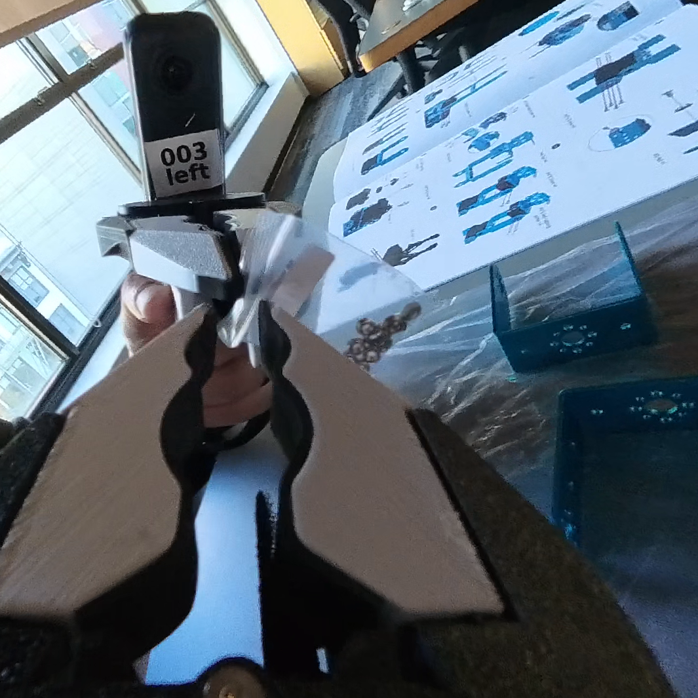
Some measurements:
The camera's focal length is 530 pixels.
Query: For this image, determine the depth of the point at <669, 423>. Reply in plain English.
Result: Looks like 21.1cm.
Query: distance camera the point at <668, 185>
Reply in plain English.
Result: Its depth is about 31.3cm.
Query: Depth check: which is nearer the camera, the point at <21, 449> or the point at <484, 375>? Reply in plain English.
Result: the point at <21, 449>
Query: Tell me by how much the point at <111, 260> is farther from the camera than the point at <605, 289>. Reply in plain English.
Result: About 214.7cm further away.
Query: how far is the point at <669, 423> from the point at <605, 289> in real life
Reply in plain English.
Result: 8.7cm
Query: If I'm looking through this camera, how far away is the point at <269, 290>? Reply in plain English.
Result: The camera is 12.8cm from the point at <269, 290>.
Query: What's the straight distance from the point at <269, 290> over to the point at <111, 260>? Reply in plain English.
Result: About 260.8cm.
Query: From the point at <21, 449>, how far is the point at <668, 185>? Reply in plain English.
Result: That's roughly 33.2cm.
